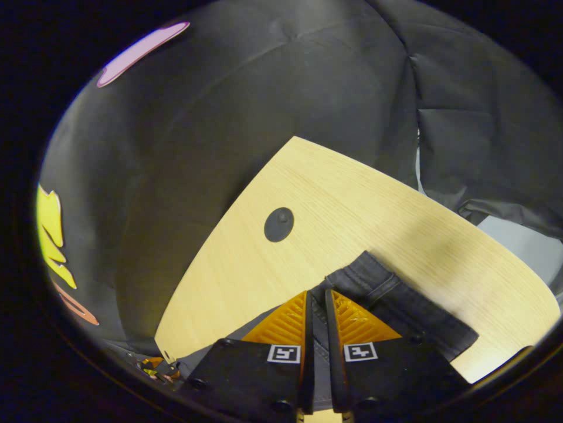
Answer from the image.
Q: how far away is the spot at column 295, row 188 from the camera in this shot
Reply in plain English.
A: Around 281 millimetres.
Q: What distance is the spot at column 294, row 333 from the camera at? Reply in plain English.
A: Roughly 78 millimetres from the viewpoint.
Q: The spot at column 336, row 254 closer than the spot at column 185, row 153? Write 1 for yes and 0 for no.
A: 1
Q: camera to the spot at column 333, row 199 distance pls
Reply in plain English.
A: The depth is 227 millimetres.
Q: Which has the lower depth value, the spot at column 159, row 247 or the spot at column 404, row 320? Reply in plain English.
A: The spot at column 404, row 320 is closest.
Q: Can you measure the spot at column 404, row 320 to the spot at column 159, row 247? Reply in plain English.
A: Roughly 427 millimetres in a straight line.
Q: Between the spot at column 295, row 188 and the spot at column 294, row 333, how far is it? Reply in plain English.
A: That's roughly 232 millimetres.
